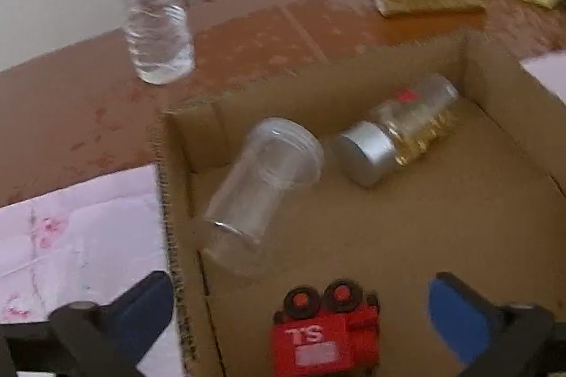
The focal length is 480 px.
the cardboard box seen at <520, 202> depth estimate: 292 millimeters.
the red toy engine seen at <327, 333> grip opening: 52 millimeters.
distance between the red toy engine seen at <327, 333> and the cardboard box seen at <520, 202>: 161 millimeters.
